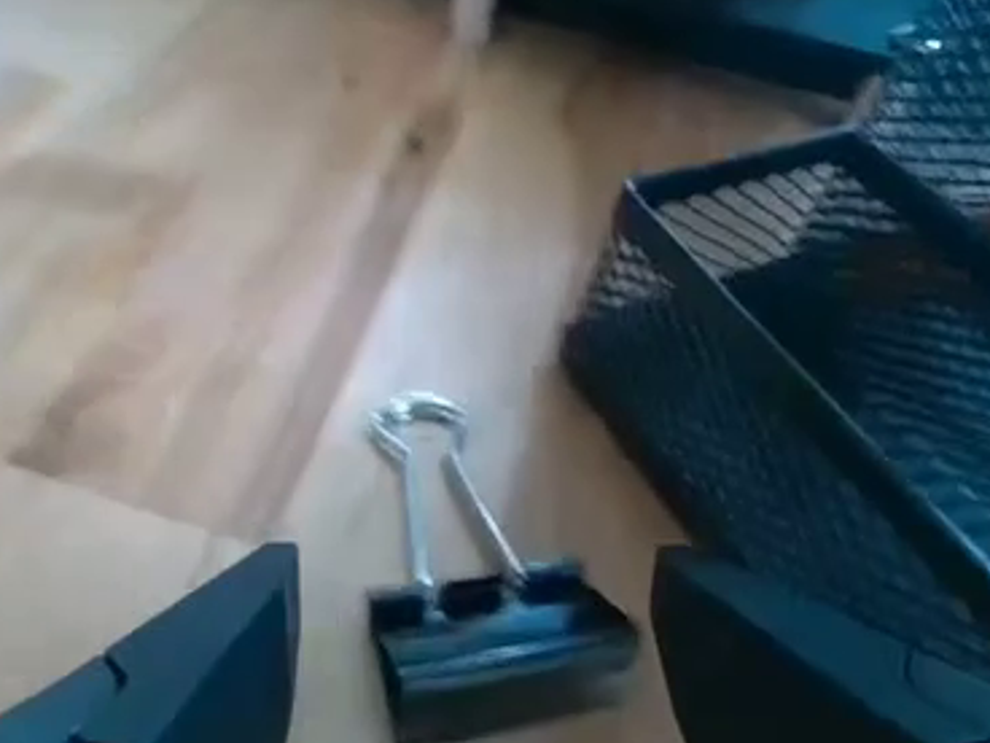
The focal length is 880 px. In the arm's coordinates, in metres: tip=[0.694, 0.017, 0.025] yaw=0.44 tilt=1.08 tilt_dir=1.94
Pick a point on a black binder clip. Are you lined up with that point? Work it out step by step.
Black binder clip: pixel (504, 636)
Where the gripper would land if it went straight down: (469, 628)
Error right in the image ≈ 0.005 m
Error up in the image ≈ -0.001 m
Image right, in the arm's axes = (cos(yaw), sin(yaw)) = (cos(0.44), sin(0.44)) = (0.905, 0.426)
Image up, in the arm's axes = (-sin(yaw), cos(yaw)) = (-0.426, 0.905)
Move = error right × image right + error up × image up = 0.005 × (0.905, 0.426) + (-0.001) × (-0.426, 0.905) = (0.005, 0.001) m
Goal = tip + move = (0.694, 0.017) + (0.005, 0.001) = (0.699, 0.018) m
Distance to move = √(0.005² + 0.001²) = 0.005 m
Lined up (within 0.02 m)? 0.005 < 0.02, so yes
